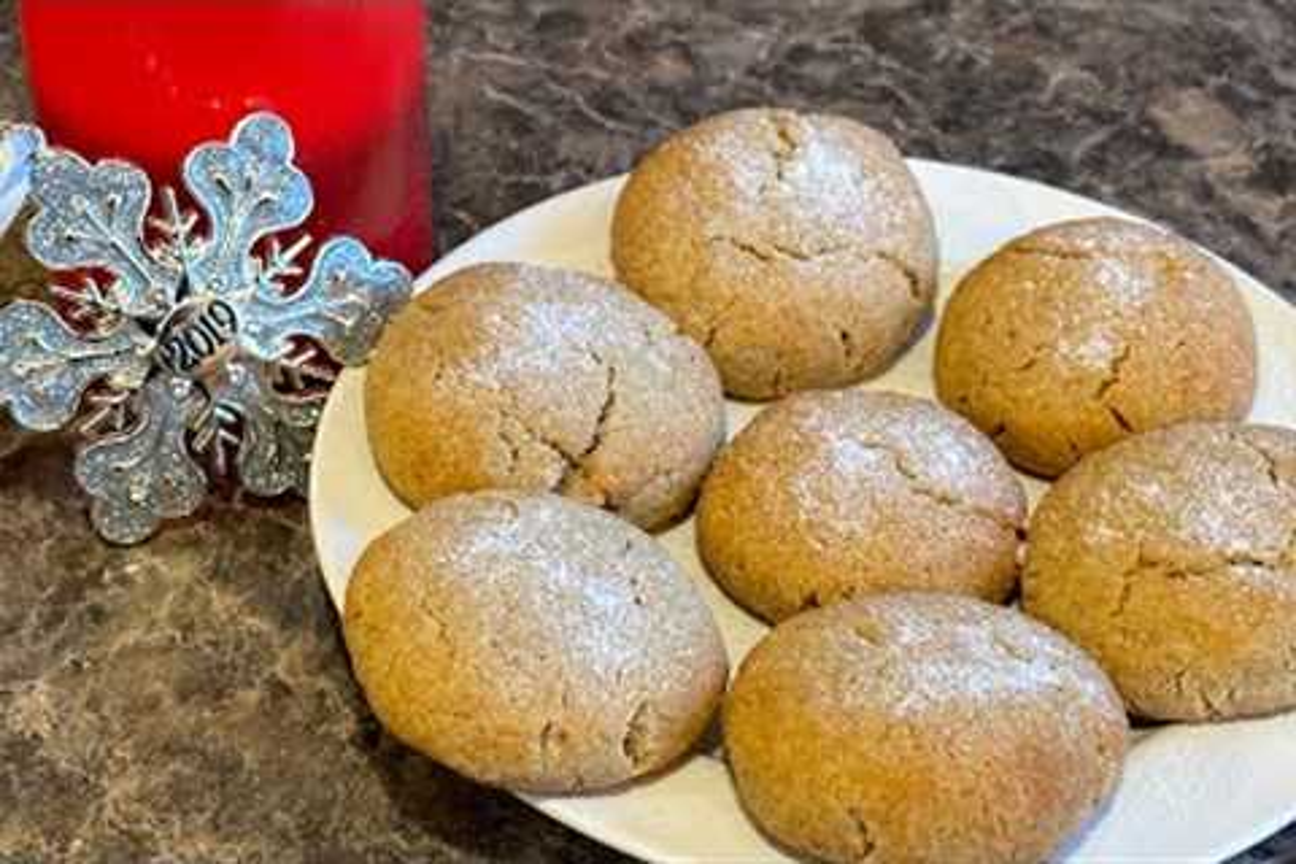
(1) Please work out how wide the round cookie near (533, 643) is. Give it in centimetres. Number only.
Solution: 6.3
